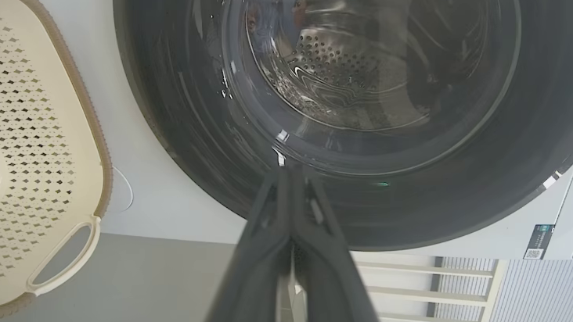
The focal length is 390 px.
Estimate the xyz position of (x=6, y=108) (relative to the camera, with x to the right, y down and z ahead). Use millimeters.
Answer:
(-330, -62, 453)

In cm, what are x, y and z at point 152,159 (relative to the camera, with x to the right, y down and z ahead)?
(-17.3, -0.3, 50.7)

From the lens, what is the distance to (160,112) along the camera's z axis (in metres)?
0.409

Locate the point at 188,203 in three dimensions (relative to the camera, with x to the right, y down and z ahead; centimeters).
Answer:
(-13.5, 5.8, 54.7)

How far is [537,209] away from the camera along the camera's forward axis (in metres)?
0.441

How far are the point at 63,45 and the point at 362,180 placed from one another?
36.0 cm

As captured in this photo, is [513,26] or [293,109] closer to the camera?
[513,26]

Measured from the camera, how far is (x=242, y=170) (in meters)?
0.436

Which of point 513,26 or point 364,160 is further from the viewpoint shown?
point 364,160

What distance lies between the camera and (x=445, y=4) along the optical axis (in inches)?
13.47

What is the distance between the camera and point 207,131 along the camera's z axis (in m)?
0.417

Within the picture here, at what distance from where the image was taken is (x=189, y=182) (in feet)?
1.706

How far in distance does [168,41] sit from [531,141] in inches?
14.26

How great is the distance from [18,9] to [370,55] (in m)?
0.355

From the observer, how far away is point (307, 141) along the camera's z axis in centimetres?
45.0

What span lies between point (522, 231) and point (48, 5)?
59.6cm

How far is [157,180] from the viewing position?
53.0 centimetres

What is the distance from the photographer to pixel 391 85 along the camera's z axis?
15.64 inches

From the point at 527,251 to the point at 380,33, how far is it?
1.085 feet

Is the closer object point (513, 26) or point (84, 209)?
point (513, 26)

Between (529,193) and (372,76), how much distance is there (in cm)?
19.6
